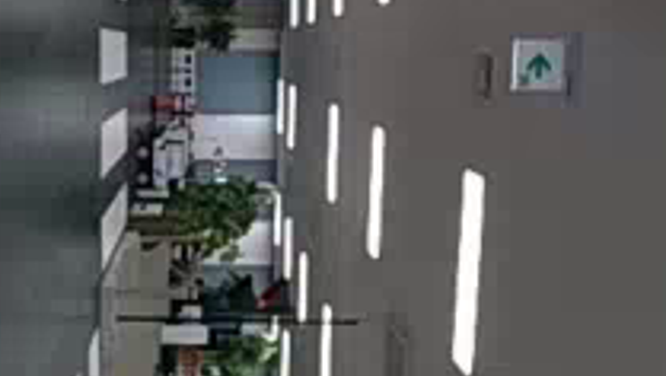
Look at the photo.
Question: In this picture, how far from the camera is the surface at (444, 361)? Use a full sentence.
Answer: Relative to the camera, the surface at (444, 361) sits at a depth of 5.01 m.

Question: In this picture, how far from the camera is the surface at (473, 167)? Use a full sentence.
Answer: Relative to the camera, the surface at (473, 167) sits at a depth of 4.44 m.

Question: In this picture, how far from the camera is the surface at (419, 129)? Use a full sentence.
Answer: Relative to the camera, the surface at (419, 129) sits at a depth of 5.48 m.

Question: In this picture, how far from the camera is the surface at (27, 361)? Use a full sentence.
Answer: Relative to the camera, the surface at (27, 361) sits at a depth of 3.98 m.

Question: In this picture, how far from the camera is the green-and-white arrow sign seen at (540, 68)? Use a full sentence.
Answer: Relative to the camera, the green-and-white arrow sign seen at (540, 68) sits at a depth of 3.20 m.

Question: In this picture, how far from the camera is the surface at (619, 49)? Use a full sentence.
Answer: Relative to the camera, the surface at (619, 49) sits at a depth of 2.91 m.

Question: Looking at this photo, what's the depth of the surface at (479, 342)? Use a full sentence.
Answer: The image puts the surface at (479, 342) at a depth of 4.38 m.

